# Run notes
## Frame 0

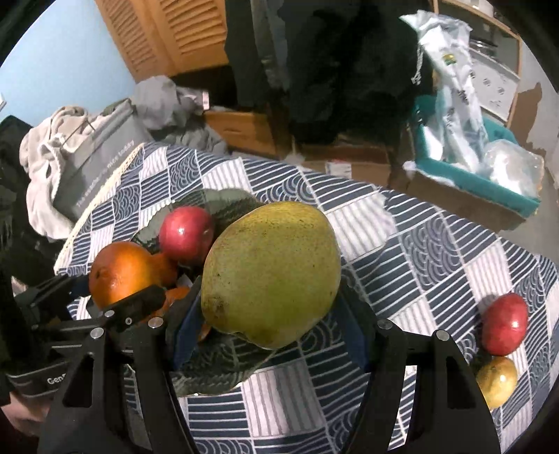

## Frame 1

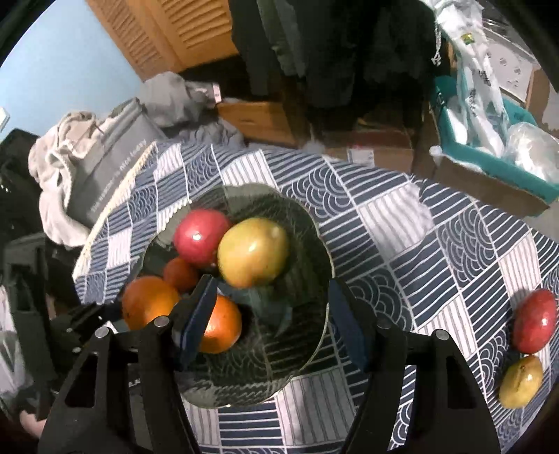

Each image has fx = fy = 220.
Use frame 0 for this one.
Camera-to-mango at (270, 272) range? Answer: 8.3 cm
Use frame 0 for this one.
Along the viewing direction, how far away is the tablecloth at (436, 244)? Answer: 19.3 cm
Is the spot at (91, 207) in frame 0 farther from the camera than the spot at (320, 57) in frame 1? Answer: Yep
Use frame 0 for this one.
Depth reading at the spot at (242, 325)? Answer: 8.1 cm
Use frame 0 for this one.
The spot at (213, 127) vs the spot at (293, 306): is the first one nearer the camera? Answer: Nope
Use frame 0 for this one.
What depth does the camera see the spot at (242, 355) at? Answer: 19.3 cm
